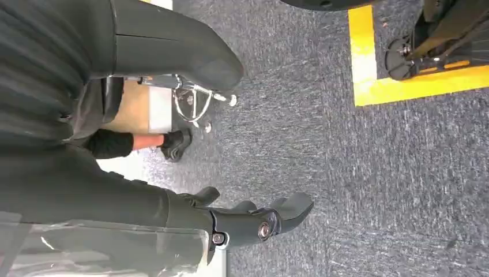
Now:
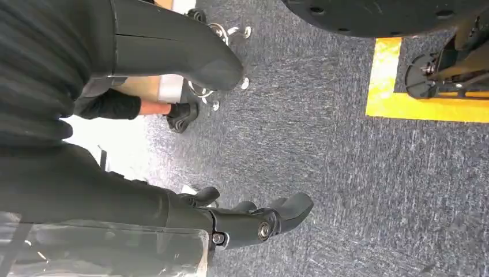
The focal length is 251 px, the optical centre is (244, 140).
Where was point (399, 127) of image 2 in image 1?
[390, 110]
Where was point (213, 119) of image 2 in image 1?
[207, 141]
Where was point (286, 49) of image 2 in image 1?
[267, 60]
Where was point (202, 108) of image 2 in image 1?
[195, 133]
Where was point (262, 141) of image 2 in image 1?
[260, 152]
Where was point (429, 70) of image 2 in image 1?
[406, 50]
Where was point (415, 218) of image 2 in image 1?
[426, 195]
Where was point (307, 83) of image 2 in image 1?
[293, 88]
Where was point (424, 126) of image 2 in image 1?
[413, 104]
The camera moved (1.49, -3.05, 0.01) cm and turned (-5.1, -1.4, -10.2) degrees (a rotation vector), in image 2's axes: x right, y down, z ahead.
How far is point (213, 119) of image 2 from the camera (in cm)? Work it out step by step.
Match in image 1: (207, 141)
Lens distortion: small
With the camera's turn undone = (207, 141) rotated by (5.1, 1.4, 10.2) degrees = (215, 113)
Parallax in y = 113 − 119 = -6 px, too small to triangulate
Depth ≈ 124.9 cm
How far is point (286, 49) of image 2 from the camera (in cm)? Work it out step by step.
Match in image 1: (267, 60)
Lens distortion: small
With the camera's turn undone = (267, 60) rotated by (5.1, 1.4, 10.2) degrees = (290, 41)
Parallax in y = 41 − 49 = -8 px, too small to triangulate
Depth ≈ 91.8 cm
